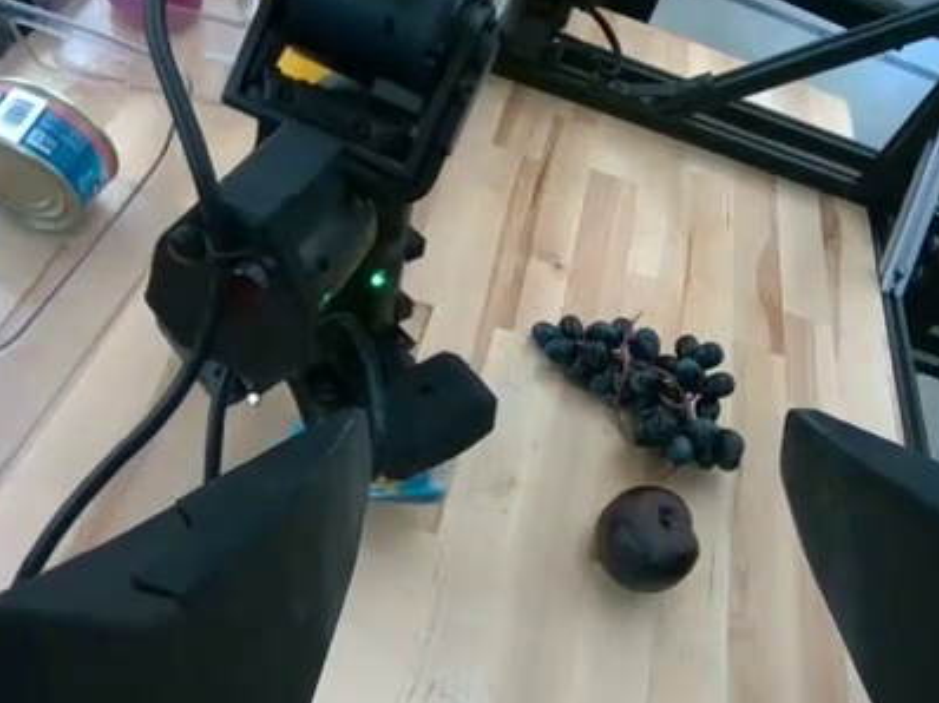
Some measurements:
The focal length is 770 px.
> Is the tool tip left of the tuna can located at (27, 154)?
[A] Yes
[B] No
[B]
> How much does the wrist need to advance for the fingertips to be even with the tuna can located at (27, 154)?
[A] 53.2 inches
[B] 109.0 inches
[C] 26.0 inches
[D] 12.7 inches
[D]
